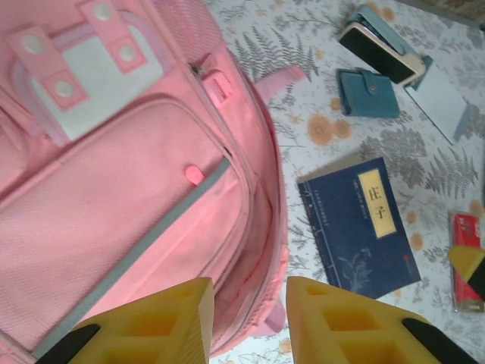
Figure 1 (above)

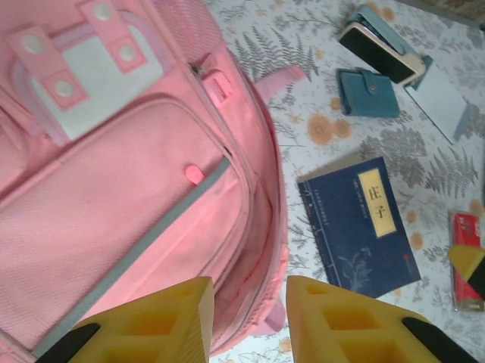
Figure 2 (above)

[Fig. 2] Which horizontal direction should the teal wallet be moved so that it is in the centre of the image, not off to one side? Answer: Left.
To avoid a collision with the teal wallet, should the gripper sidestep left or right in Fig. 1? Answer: Left.
